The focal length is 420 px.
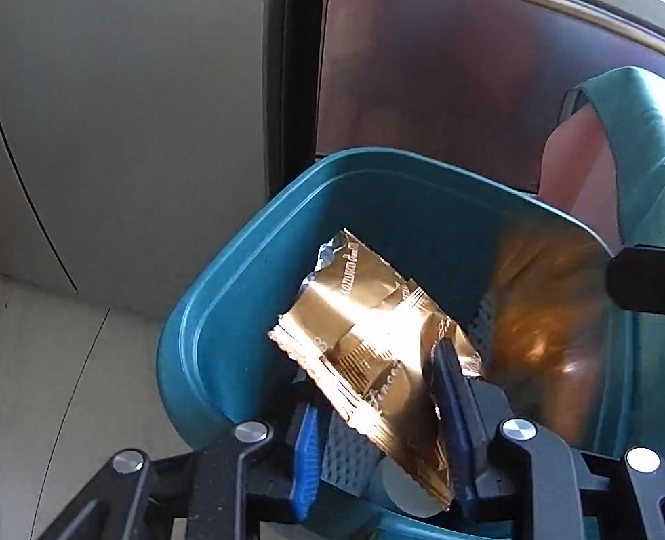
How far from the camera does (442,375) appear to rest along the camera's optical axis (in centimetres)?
10.0

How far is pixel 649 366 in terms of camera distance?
0.440 ft

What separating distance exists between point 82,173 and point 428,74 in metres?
0.549

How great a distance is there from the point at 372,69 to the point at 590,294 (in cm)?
42.3

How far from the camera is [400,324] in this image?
110 mm

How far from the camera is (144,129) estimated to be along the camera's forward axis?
0.505m

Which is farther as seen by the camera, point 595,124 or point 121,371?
point 121,371

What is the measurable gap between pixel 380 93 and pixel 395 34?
0.285 ft

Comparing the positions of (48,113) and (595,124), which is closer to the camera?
(595,124)

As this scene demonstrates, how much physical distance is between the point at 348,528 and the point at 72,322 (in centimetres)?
100.2

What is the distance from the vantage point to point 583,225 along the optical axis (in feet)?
0.663

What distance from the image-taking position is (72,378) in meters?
0.783

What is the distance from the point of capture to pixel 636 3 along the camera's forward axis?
337mm

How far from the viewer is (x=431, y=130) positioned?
552 mm

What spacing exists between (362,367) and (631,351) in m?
0.137

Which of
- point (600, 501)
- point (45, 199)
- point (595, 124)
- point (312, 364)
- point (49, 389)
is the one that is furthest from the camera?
point (49, 389)

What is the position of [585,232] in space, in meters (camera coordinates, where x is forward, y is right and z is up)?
(0.201, 0.140, 0.020)

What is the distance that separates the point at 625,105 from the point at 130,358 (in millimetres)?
956

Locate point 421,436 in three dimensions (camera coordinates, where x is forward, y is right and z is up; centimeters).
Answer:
(9.8, 2.2, -4.2)

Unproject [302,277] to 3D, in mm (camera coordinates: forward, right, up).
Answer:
(249, -18, -4)

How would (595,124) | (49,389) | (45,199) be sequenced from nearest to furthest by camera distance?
(595,124) → (45,199) → (49,389)

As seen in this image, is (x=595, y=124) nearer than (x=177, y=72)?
Yes

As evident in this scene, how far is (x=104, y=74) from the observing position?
17.40 inches
